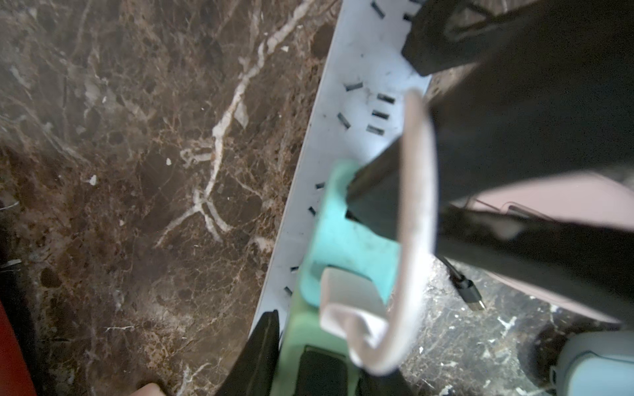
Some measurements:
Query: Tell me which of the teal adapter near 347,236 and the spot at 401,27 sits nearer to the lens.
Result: the teal adapter near 347,236
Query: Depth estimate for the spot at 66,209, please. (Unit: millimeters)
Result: 153 millimeters
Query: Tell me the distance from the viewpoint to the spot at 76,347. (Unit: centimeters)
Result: 17.5 centimeters
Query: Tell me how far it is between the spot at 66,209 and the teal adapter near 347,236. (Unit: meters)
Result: 0.205 meters
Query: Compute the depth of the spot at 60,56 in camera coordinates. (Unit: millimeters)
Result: 135 millimeters
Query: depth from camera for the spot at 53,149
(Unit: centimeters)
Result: 14.6 centimeters
